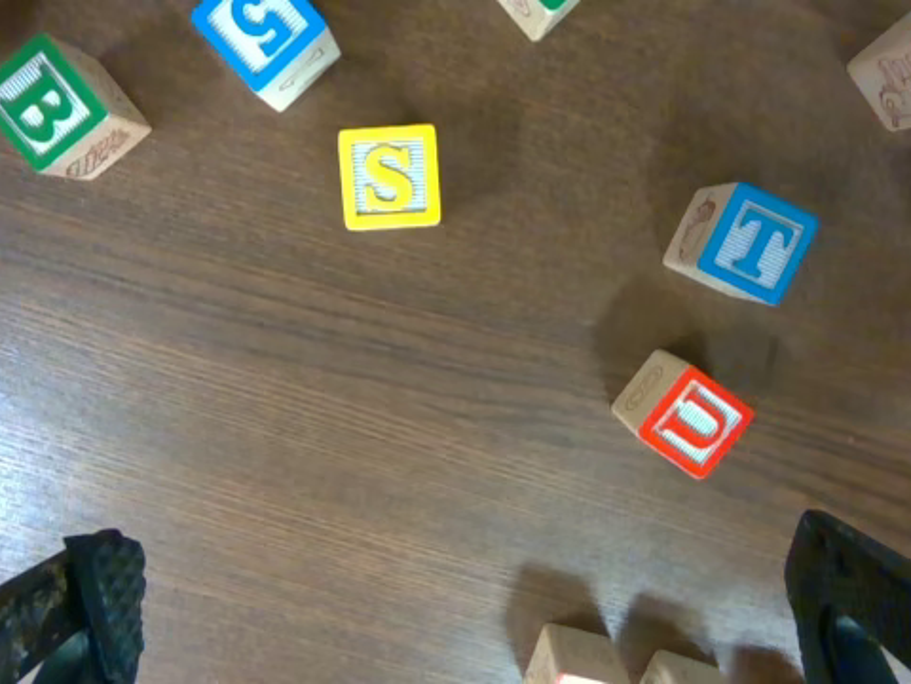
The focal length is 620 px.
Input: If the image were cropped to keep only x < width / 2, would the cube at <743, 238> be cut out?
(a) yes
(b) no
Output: a
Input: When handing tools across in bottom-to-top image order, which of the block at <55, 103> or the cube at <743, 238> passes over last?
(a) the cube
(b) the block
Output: b
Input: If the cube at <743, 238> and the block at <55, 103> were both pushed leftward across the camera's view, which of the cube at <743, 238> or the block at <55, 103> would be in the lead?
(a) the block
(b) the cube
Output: a
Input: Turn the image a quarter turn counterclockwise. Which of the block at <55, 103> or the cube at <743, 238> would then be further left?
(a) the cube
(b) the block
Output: b
